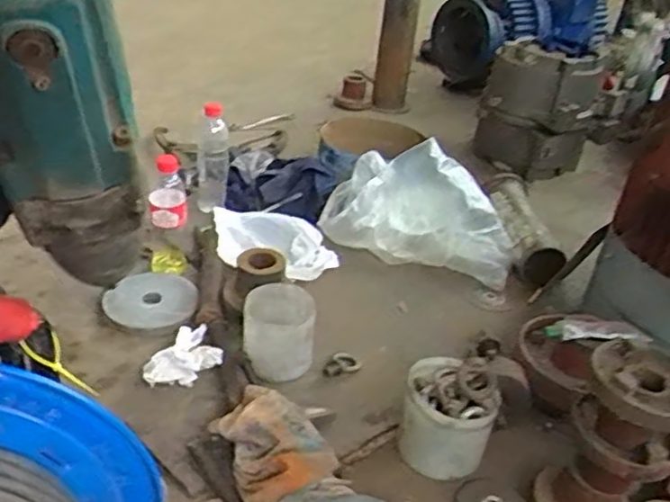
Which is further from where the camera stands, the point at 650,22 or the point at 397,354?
the point at 650,22

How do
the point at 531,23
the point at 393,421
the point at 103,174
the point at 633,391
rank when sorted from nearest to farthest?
1. the point at 103,174
2. the point at 633,391
3. the point at 393,421
4. the point at 531,23

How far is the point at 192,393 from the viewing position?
92.1 cm

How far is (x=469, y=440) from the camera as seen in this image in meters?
0.80

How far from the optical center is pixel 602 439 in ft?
2.35

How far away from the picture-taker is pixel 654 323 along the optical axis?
1.00m

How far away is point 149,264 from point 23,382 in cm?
67.8

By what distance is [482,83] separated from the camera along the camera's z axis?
2.07 m

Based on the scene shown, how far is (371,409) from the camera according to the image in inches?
36.44

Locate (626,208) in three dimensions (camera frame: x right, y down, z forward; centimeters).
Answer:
(42.9, -6.3, 99.5)

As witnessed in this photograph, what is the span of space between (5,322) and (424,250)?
0.96 m

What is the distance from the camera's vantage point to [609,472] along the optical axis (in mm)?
701

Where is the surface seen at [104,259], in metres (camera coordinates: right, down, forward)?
(-0.129, 0.005, 0.377)

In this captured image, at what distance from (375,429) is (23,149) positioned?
0.69 metres

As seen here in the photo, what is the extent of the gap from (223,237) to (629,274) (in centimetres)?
68.0

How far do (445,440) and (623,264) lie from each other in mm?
440

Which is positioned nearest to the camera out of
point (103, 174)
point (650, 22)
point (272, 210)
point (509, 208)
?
point (103, 174)

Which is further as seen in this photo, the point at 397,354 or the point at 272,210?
the point at 272,210

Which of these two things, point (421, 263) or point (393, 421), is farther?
point (421, 263)

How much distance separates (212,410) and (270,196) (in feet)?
1.64

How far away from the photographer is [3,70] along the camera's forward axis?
0.840ft

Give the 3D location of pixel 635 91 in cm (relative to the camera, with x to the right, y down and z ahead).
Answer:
(88.0, -46.8, 198.0)

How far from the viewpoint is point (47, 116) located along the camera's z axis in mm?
276
